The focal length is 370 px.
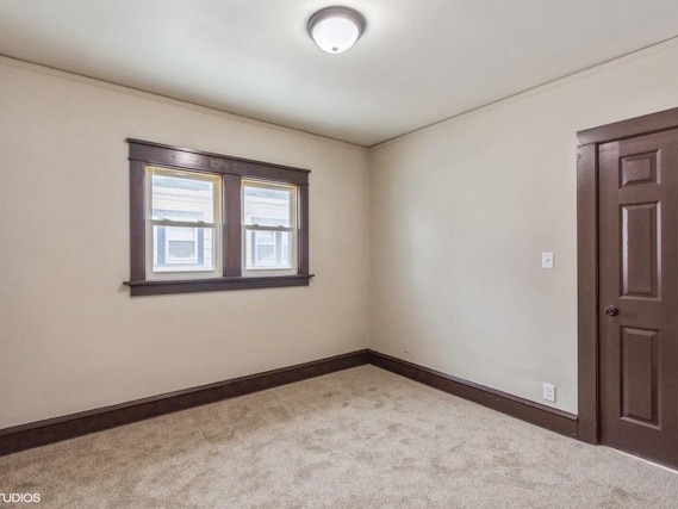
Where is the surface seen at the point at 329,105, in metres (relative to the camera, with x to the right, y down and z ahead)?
(-0.09, -1.30, 3.25)

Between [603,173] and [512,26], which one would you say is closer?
[512,26]

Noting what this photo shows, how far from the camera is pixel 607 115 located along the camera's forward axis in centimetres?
260

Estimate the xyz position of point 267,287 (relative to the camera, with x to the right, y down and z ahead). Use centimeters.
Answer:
(-71, 33, 365)

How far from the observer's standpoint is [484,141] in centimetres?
332

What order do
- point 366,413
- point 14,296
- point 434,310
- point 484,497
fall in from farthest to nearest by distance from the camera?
point 434,310 > point 366,413 > point 14,296 > point 484,497

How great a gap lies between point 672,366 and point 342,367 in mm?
2776

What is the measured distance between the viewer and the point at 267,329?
3.64 meters

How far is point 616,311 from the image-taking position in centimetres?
258

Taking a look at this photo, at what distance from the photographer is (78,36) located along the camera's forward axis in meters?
2.17

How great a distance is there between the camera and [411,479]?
7.12ft

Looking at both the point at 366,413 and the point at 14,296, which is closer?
the point at 14,296

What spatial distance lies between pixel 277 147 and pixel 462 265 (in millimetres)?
2132

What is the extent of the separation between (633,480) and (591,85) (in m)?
2.51

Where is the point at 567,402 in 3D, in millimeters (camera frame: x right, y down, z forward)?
(1652, 1070, 2777)

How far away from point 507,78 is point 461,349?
229cm

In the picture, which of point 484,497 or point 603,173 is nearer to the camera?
point 484,497

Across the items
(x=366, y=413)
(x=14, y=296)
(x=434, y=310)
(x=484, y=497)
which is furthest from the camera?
(x=434, y=310)

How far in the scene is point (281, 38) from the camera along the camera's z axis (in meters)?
2.23

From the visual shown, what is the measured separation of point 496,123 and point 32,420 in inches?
164

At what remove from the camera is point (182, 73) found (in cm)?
263

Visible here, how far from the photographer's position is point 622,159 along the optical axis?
254 cm

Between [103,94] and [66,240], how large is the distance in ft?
3.67
